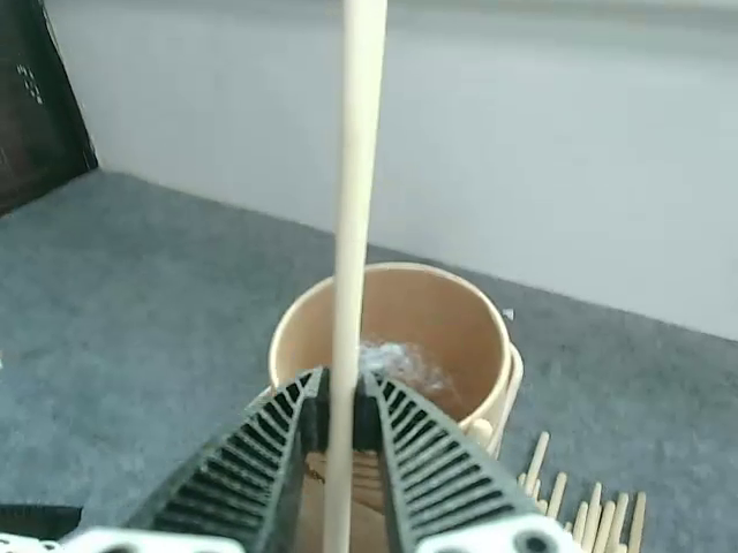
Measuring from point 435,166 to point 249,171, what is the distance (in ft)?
0.727

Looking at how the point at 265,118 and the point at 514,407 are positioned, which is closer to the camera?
the point at 514,407

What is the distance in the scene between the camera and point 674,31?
33.1cm

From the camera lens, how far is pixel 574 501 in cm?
30.7

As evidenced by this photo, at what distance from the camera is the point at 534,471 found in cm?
32.1

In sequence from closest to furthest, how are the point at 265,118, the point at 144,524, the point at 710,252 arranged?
the point at 144,524 → the point at 710,252 → the point at 265,118

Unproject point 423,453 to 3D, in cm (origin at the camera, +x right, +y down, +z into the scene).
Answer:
(0.7, 3.2, 9.5)

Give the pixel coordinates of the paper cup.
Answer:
(434, 311)

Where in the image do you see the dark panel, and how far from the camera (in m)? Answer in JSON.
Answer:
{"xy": [35, 104], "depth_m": 0.609}

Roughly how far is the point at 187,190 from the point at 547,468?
1.690ft

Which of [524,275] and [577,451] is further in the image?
[524,275]

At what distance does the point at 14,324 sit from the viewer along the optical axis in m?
0.445

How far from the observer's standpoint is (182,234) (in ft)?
1.825

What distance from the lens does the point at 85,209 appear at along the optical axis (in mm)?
604

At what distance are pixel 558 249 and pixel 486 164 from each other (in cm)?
9.7

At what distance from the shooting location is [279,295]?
0.469m

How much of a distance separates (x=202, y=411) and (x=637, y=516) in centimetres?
28.3

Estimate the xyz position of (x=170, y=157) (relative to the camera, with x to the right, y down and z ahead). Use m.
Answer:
(-0.253, -0.142, 0.621)

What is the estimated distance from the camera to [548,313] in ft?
1.456
